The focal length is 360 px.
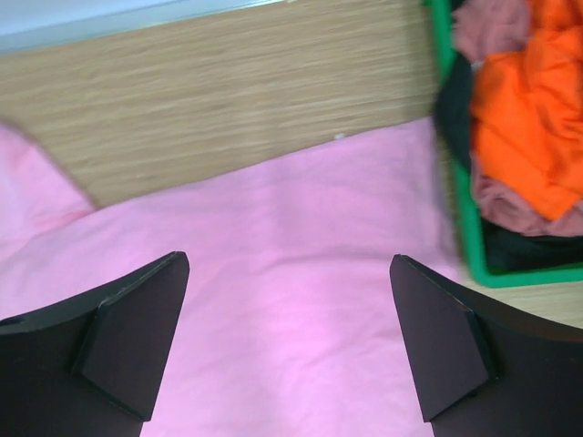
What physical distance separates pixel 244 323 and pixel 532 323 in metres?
0.352

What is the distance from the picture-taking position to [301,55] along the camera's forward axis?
16.50 inches

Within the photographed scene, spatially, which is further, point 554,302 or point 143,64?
point 143,64

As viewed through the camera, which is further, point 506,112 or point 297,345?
point 297,345

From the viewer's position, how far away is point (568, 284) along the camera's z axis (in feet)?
1.200

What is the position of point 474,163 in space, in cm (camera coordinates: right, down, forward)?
(16.9, -5.1, 33.0)

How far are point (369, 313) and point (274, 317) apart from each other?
10.3 cm

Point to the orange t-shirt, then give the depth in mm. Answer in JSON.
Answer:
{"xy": [529, 100], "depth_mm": 333}

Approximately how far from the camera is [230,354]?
0.396m

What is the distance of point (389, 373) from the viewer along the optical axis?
0.376 meters

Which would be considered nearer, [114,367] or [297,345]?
[114,367]

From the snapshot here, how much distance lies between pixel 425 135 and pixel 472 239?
5.26 inches

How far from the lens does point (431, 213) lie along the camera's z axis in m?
0.386

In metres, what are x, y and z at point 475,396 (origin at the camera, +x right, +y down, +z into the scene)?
(0.041, 0.040, 0.080)

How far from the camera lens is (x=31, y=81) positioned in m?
0.455

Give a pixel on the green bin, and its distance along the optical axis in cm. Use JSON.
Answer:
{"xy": [466, 232], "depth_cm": 32.7}

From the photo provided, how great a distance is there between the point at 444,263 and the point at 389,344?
0.104 m

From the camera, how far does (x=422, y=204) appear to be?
1.271ft

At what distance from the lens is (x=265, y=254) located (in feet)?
1.317
